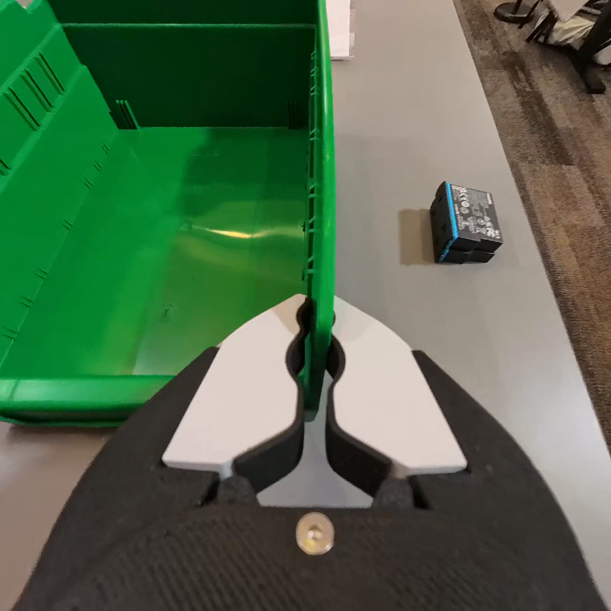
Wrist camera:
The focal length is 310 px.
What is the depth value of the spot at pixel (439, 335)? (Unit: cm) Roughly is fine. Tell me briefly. The camera is 20 cm from the spot at pixel (439, 335).
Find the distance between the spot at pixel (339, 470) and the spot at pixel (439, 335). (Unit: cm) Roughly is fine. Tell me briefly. Around 15 cm.
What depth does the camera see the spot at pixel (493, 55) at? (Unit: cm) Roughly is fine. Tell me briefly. I'd estimate 182 cm.
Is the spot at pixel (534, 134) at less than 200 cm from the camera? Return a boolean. true
